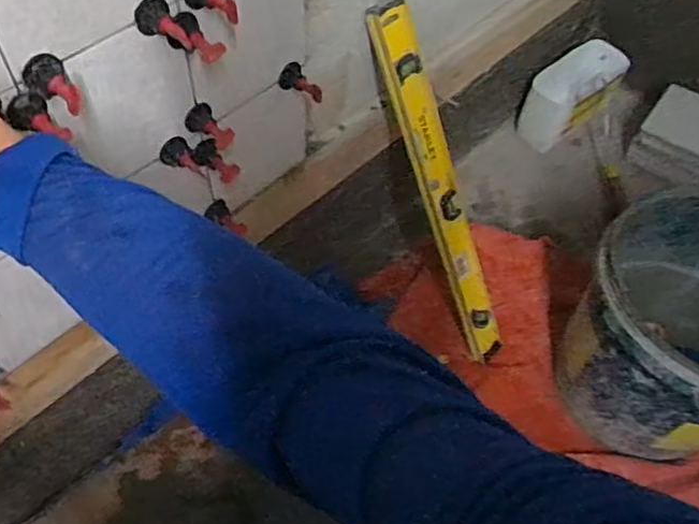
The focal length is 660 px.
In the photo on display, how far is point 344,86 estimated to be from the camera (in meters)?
0.85

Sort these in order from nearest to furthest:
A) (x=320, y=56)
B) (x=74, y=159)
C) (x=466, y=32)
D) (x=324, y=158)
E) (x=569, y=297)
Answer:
1. (x=74, y=159)
2. (x=320, y=56)
3. (x=324, y=158)
4. (x=466, y=32)
5. (x=569, y=297)

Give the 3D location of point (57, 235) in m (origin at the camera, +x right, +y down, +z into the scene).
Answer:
(-0.166, -0.015, 0.362)

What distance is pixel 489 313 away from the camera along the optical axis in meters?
1.10

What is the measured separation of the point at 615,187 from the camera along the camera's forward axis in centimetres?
141.4

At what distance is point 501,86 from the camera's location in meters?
1.35

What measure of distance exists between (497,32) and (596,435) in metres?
0.64

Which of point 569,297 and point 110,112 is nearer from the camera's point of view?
point 110,112

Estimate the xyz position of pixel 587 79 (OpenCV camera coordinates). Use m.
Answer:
(0.486, -0.374, 1.383)

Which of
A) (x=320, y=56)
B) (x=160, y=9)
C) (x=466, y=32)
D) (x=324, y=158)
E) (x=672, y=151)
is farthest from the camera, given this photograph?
(x=672, y=151)

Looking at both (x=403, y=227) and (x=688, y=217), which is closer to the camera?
(x=688, y=217)

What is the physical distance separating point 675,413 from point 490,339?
1.008 feet

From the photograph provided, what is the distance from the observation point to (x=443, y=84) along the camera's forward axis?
106.0 centimetres

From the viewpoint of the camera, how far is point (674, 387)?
0.82m

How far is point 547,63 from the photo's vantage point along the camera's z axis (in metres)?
1.33

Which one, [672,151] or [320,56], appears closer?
[320,56]

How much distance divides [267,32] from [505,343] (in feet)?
2.57

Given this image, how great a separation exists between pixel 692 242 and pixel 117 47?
0.89 m

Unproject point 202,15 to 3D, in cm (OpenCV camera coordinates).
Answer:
(-13.0, -21.7, 56.7)

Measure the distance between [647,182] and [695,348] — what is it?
0.39 meters

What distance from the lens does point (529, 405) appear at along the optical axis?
3.587 feet

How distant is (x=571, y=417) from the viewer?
1.06 m
